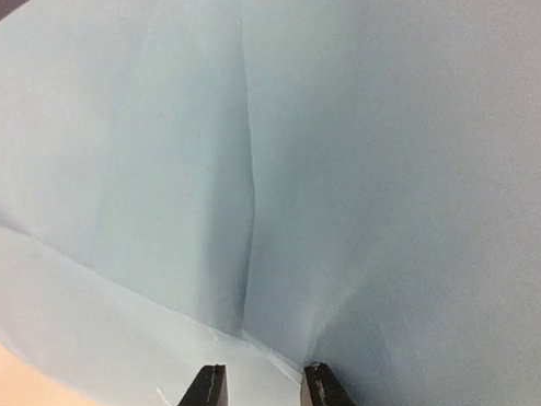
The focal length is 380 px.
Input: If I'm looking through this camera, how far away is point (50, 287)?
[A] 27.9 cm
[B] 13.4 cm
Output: [B] 13.4 cm
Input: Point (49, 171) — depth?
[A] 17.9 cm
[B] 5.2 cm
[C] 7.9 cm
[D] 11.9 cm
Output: [D] 11.9 cm
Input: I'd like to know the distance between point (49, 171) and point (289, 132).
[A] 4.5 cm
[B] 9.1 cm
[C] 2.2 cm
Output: [B] 9.1 cm
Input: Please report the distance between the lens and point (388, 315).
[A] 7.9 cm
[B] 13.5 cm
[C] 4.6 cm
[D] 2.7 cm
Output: [A] 7.9 cm
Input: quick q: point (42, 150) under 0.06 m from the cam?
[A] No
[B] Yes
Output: [A] No
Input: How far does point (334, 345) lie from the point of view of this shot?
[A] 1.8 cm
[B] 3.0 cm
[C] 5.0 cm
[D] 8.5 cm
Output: [D] 8.5 cm
